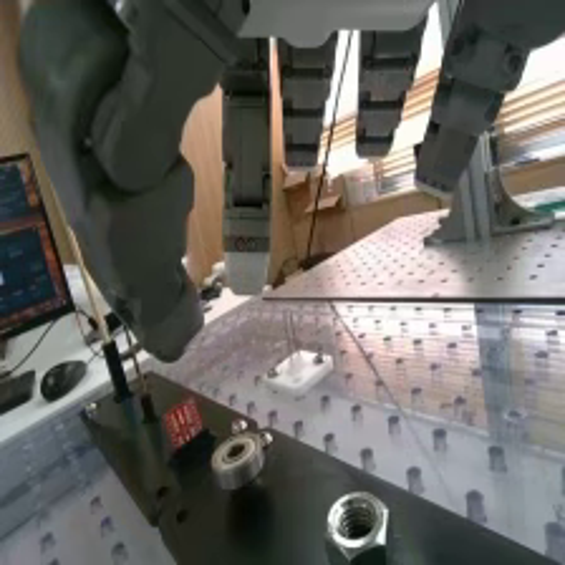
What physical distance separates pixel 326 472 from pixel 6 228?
98.4 cm

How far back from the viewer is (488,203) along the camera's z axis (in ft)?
1.369

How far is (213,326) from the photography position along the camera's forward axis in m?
0.448

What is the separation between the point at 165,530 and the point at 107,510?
0.059m

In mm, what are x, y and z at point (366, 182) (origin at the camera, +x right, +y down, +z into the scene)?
(701, -643, 2996)

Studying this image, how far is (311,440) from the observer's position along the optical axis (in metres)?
0.188

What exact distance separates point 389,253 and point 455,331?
27.0cm

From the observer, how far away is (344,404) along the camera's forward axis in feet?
0.680

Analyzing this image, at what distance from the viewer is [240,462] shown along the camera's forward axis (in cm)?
14.7

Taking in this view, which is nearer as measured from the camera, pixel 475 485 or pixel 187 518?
pixel 475 485

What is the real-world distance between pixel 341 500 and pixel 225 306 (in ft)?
2.423

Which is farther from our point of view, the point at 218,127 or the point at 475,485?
the point at 218,127

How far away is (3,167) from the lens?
840 mm

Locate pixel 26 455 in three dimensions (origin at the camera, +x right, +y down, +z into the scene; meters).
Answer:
(-0.218, 0.110, 0.288)

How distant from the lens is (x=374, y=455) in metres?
0.163

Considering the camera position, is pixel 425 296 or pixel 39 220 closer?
pixel 425 296

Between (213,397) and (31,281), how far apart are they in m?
0.811

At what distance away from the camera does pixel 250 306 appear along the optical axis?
478 millimetres

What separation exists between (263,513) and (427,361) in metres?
0.129

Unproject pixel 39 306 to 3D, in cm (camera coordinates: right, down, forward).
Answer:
(-61.1, 4.7, 84.7)

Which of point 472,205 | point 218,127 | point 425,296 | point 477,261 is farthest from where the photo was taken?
point 218,127

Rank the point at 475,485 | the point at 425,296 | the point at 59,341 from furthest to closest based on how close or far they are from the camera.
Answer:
the point at 59,341, the point at 425,296, the point at 475,485

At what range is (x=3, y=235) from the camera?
825 millimetres
